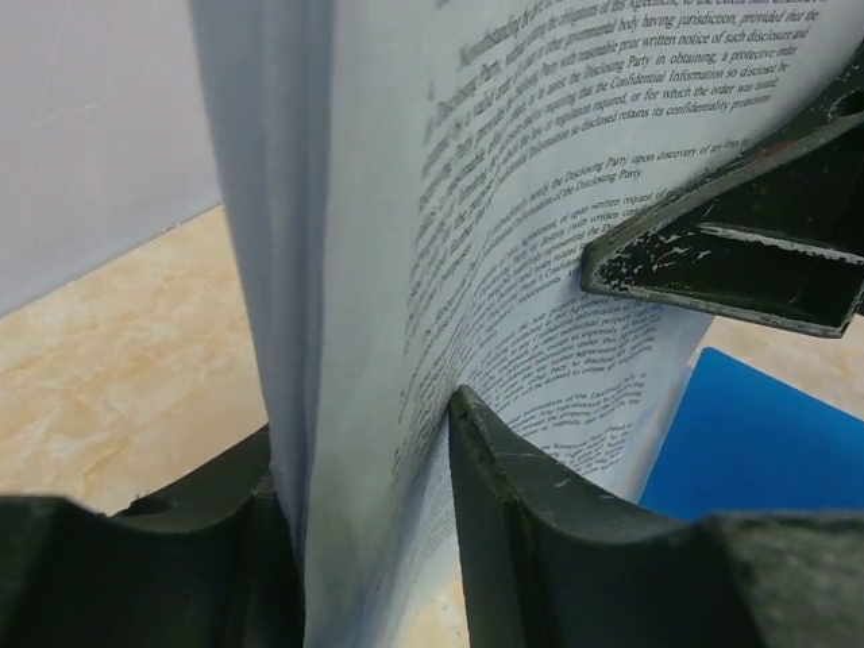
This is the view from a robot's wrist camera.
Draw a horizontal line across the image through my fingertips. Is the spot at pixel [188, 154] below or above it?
Above
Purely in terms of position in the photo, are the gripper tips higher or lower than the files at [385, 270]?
Lower
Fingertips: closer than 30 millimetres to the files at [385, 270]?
No
